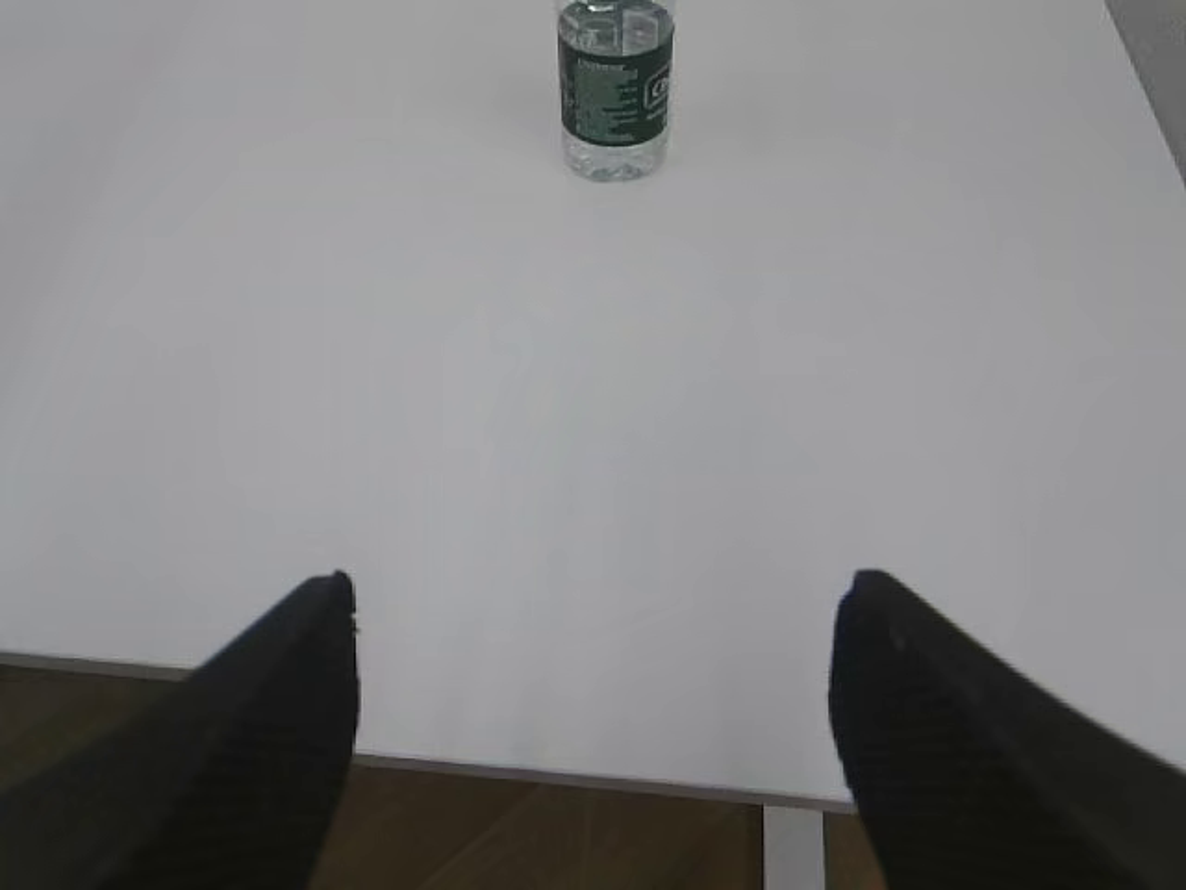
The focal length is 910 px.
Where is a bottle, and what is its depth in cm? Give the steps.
Position in the image: (614, 91)
Opposite edges: (560, 90), (669, 90)
Size in pixels = 669 - 560 = 109 px
Real size ≈ 5.7 cm
Depth = focal length · real size / size in pixels = 910 · 5.7 / 109 = 47.6 cm
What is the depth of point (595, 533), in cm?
38.1
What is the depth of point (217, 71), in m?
0.570
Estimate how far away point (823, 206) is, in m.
0.502
